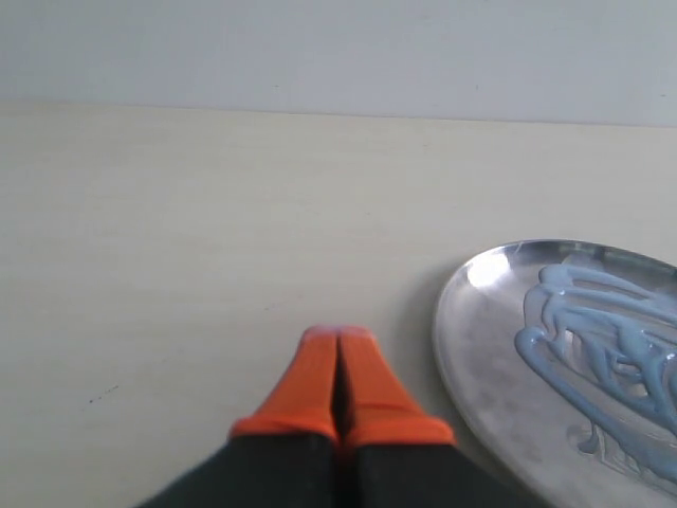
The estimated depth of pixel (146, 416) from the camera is 0.289 meters.
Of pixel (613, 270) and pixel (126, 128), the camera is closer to pixel (613, 270).
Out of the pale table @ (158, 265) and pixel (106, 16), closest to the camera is the pale table @ (158, 265).
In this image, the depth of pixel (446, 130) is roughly 0.638 meters.
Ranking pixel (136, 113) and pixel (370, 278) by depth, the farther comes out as pixel (136, 113).
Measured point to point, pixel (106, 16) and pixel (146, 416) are 0.459 meters apart.
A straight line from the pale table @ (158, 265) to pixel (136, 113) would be 0.288 meters long.
